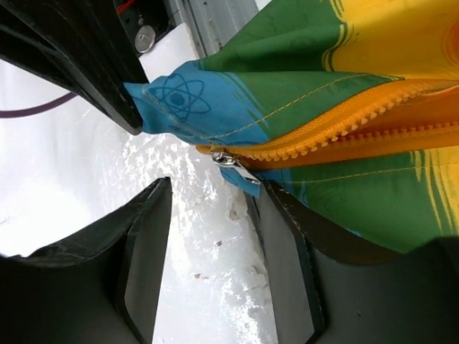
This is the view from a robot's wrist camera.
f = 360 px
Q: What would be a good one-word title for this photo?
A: Zipper
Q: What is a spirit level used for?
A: A spirit level is used to check whether a surface is level or upright.
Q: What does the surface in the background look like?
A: It is a pale, whitish surface with scuffs and brownish marks.
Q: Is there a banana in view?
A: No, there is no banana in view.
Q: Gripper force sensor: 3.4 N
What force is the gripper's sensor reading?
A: The gripper's force sensor reads 3.4 N.
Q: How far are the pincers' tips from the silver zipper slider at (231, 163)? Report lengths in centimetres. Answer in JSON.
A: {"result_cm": 1.4}
